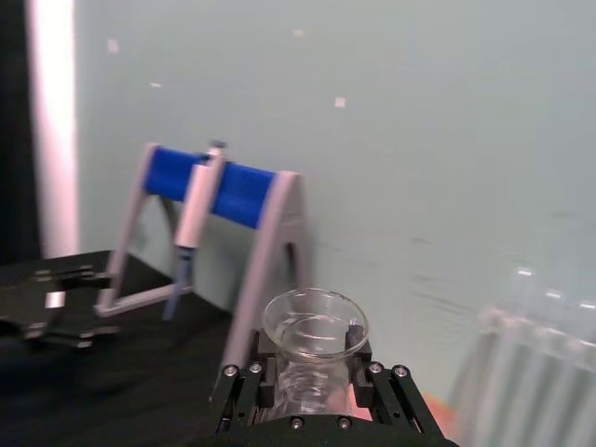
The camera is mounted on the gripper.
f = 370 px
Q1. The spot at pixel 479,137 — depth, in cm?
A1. approximately 35.7 cm

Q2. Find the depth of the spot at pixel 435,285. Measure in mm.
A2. approximately 402 mm

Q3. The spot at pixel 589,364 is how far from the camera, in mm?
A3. approximately 304 mm

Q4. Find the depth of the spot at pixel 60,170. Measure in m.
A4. approximately 0.976 m

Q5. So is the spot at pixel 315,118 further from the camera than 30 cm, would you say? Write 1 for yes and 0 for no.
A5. 1

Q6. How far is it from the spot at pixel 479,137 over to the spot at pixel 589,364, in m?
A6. approximately 0.220 m

